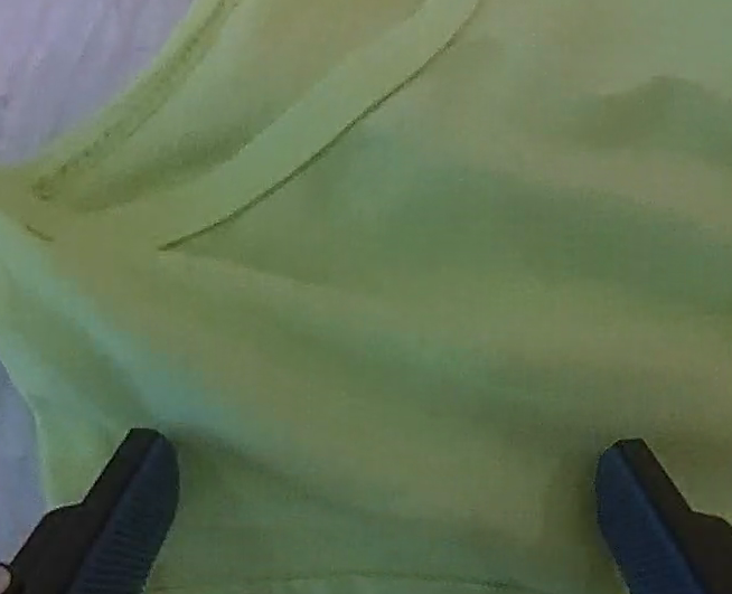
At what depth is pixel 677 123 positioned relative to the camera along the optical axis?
148 mm

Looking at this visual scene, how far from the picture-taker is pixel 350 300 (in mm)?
131

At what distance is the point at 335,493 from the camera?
121 mm

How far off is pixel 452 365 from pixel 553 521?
3.5 cm

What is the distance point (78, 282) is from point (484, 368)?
7.7 centimetres

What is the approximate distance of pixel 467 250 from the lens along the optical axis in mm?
137

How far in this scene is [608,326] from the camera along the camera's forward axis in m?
0.132

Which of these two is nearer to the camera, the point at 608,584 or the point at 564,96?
the point at 608,584

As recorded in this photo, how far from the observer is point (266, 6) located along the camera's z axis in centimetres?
15.7

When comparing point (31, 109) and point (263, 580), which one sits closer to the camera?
point (263, 580)

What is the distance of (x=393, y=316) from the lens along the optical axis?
129 millimetres

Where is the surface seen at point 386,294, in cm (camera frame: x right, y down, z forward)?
(0.4, 0.0, 13.3)

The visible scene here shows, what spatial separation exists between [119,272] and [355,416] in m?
0.053

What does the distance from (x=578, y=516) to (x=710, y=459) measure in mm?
31

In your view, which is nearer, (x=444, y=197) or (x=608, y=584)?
(x=608, y=584)

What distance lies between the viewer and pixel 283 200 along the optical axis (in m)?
0.140

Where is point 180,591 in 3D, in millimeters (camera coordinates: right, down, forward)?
(-35, 55, 118)

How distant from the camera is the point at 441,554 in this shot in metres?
0.119

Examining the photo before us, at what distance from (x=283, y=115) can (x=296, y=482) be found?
0.077 meters

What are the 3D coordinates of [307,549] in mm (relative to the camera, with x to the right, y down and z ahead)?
(-11, 46, 121)

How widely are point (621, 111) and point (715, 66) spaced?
0.034 m
